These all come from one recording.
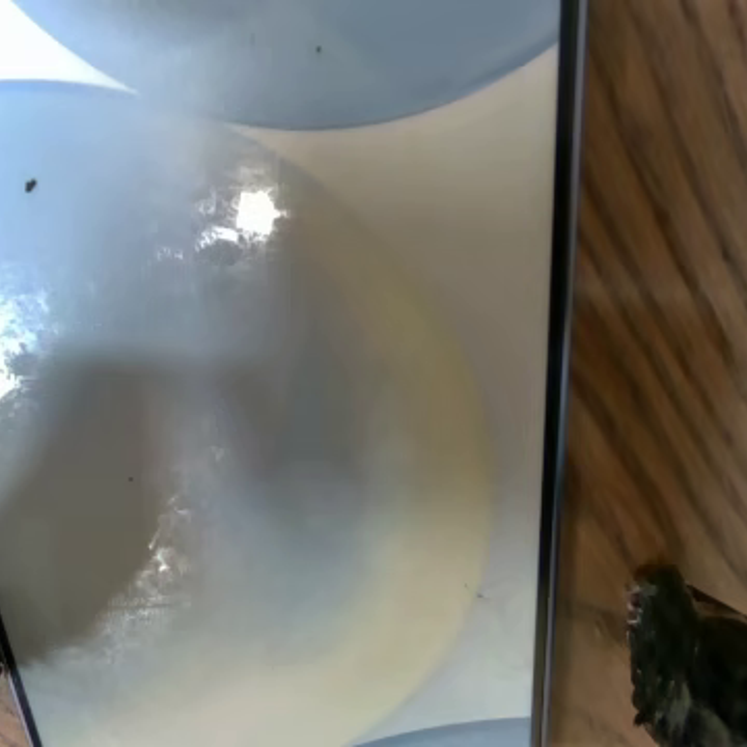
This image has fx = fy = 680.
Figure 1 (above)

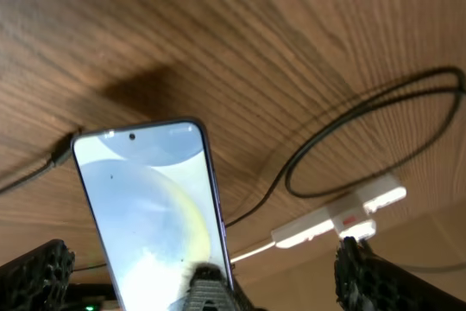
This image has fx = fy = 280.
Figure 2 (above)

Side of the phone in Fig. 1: left.
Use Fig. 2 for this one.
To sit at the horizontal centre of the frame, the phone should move right.
